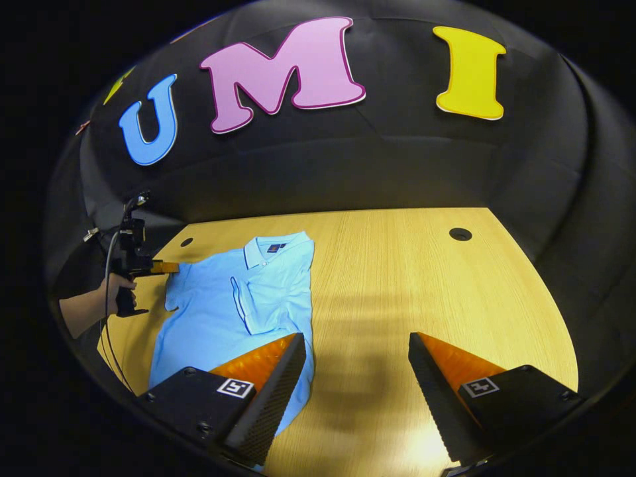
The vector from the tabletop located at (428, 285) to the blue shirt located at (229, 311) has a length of 368 millimeters.
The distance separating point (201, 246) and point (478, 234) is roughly 786 millimeters.
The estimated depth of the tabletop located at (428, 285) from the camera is 316 millimeters.
